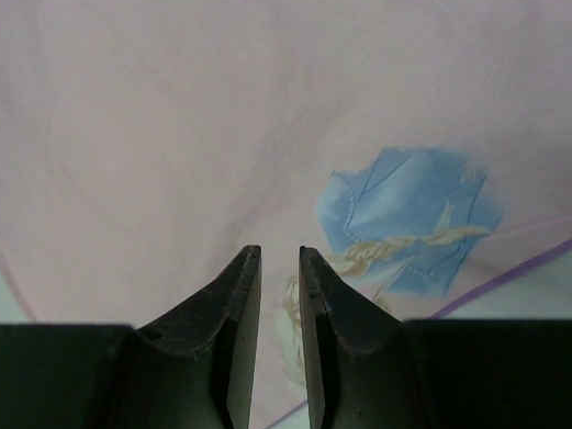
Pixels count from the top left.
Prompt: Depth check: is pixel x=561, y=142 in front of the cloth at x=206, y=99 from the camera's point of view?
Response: Yes.

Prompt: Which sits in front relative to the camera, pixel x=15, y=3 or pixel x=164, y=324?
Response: Pixel x=164, y=324.

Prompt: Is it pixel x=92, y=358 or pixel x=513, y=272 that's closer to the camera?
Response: Pixel x=92, y=358.

